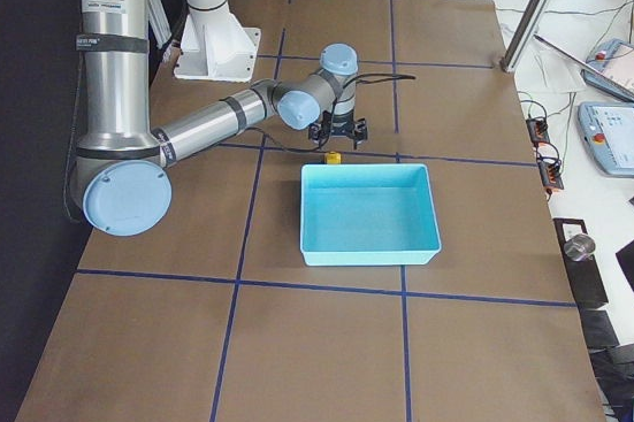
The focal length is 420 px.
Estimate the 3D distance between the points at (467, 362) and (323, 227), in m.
0.446
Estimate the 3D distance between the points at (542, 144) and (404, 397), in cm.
92.0
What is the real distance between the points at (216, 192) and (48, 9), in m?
0.583
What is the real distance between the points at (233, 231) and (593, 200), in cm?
106.0
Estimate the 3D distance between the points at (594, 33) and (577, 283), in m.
1.161
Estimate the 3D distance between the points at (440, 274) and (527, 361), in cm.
25.1
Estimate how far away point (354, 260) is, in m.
1.022
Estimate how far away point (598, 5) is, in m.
1.844
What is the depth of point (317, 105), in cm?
83.5
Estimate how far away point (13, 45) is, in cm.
87.2
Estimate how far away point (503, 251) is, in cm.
106.7
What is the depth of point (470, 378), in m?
0.903
